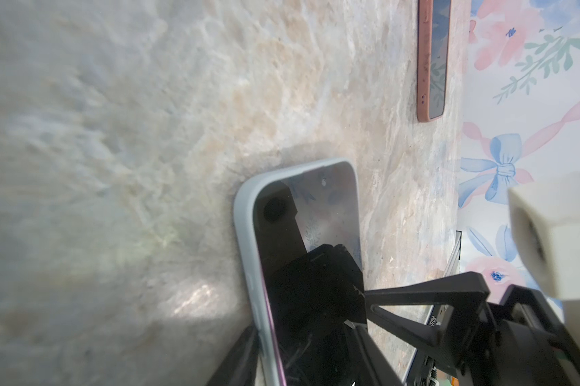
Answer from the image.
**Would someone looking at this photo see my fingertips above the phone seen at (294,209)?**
No

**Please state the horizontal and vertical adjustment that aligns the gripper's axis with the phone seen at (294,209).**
Left: 0.003 m; up: 0.044 m

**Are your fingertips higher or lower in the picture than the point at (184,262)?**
Lower

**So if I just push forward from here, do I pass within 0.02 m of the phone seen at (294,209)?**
No

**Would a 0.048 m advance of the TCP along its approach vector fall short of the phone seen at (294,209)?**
No

